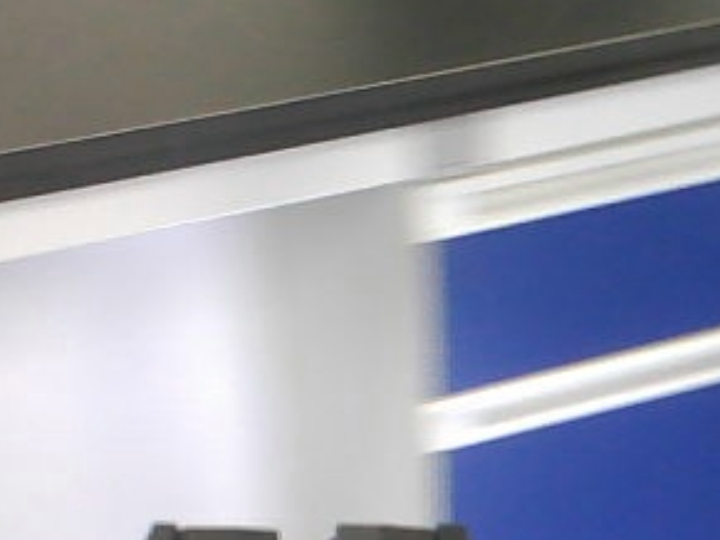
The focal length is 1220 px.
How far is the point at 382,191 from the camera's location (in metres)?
0.70

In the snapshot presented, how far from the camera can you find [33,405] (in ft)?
3.58

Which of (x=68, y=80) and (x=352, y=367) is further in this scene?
(x=352, y=367)

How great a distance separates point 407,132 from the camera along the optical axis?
579 millimetres

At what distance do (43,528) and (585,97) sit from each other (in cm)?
78.1

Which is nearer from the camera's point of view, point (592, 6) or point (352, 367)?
point (592, 6)

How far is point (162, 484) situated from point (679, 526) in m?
0.55

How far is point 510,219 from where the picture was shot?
0.64 metres

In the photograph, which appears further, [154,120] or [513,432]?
[513,432]

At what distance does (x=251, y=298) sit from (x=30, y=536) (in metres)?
0.33

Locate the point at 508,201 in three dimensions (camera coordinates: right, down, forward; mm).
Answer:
(77, -35, 637)

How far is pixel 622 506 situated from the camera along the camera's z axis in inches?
30.75

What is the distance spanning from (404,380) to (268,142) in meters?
0.22

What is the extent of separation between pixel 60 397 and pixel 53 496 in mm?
116

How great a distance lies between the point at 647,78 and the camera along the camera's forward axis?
1.993 ft

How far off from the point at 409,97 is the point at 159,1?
0.591 ft

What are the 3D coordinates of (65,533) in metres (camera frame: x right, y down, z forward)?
(-0.288, 0.258, 1.180)

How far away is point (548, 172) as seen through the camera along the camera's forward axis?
0.64 meters

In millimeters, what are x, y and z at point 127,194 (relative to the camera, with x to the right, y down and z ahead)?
(-105, -34, 549)

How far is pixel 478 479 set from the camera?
73.8 centimetres

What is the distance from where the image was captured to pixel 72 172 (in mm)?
535
